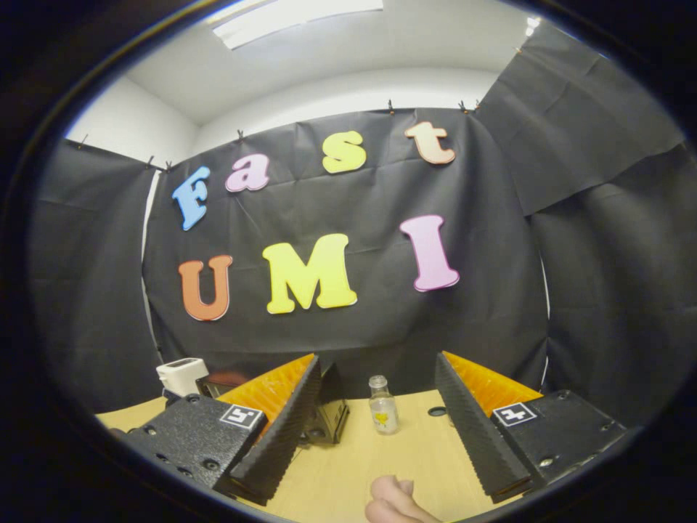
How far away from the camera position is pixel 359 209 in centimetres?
88.8

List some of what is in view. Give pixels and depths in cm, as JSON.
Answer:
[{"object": "bottle", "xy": [382, 407], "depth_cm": 42.2}]

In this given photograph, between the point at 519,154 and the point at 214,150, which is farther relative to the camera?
the point at 214,150

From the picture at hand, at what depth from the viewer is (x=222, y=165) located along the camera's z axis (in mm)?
1003

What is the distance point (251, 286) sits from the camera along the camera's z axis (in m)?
0.880

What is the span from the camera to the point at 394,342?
76.9 centimetres

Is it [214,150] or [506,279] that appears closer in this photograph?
[506,279]

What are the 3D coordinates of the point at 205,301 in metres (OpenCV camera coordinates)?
(-0.629, 0.187, 0.869)

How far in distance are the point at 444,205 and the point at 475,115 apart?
0.711 metres

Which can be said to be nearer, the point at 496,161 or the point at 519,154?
the point at 519,154

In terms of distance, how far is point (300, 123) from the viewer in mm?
1017

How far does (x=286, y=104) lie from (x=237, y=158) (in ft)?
2.246

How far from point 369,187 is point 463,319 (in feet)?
2.244

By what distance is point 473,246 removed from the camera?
0.794 meters

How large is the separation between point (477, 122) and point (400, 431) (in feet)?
4.851

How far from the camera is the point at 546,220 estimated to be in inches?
24.66

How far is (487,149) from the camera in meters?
0.834

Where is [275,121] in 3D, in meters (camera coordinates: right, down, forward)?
(-0.471, -0.960, 1.142)
